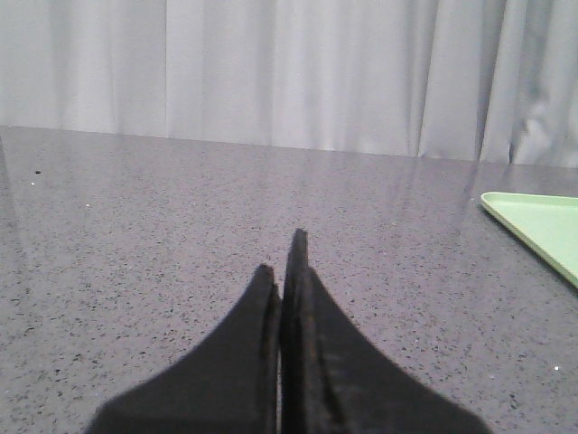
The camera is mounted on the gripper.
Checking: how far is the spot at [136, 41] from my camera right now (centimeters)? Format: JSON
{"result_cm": 72.1}
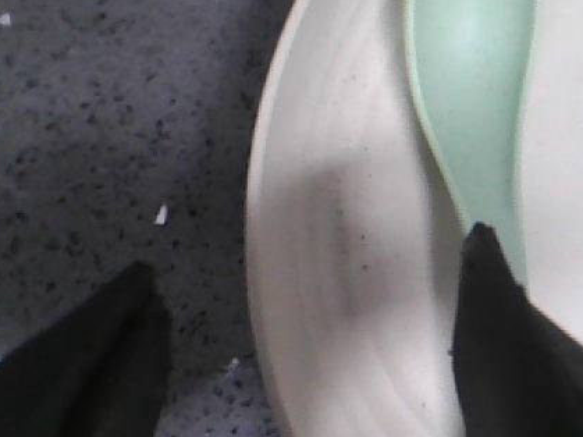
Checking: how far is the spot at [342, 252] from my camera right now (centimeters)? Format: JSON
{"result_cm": 17.1}
